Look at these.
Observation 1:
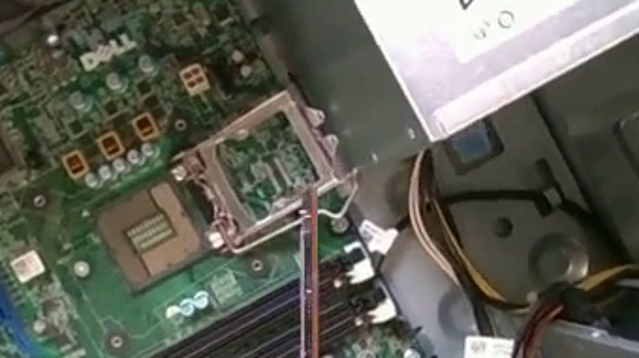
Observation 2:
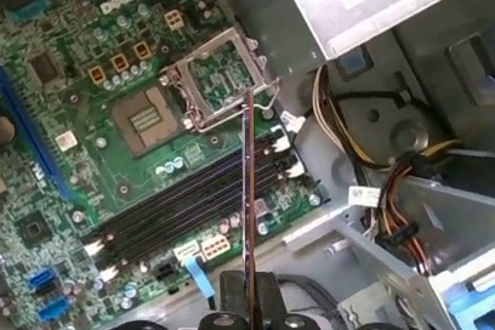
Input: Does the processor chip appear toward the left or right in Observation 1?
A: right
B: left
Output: B
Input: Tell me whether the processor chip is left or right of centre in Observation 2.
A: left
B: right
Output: A
